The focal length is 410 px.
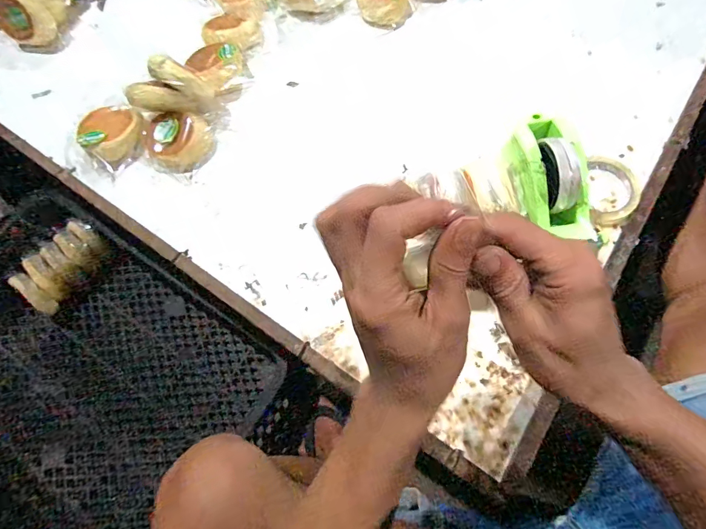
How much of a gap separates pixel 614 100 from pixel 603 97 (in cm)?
1.6

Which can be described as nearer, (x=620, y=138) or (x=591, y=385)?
(x=591, y=385)

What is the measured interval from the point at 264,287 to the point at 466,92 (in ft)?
1.40

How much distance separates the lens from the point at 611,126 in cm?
56.4

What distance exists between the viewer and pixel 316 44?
2.142 ft

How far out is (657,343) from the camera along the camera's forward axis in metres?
0.59

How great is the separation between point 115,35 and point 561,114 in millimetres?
760

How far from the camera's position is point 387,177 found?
56.8cm

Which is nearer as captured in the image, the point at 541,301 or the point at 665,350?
the point at 541,301

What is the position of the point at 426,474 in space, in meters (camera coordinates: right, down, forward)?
(0.078, 0.215, 0.431)

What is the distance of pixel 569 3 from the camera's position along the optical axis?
0.65 metres

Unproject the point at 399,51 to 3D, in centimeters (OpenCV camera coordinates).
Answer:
(7.8, -35.2, 64.3)

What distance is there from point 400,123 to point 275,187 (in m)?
0.21

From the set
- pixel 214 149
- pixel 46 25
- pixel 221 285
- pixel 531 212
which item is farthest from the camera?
pixel 46 25

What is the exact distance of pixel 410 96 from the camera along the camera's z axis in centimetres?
62.1

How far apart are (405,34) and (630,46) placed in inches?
14.21

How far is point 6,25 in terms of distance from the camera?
0.68m

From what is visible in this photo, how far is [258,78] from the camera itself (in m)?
0.65

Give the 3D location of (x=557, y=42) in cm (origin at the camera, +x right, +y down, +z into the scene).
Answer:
(33.6, -36.4, 62.6)

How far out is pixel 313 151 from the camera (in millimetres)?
611

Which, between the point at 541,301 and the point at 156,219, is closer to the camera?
the point at 541,301

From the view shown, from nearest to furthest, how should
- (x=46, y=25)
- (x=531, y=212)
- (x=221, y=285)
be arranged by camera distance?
(x=531, y=212)
(x=221, y=285)
(x=46, y=25)

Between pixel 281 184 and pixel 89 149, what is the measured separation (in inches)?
10.44
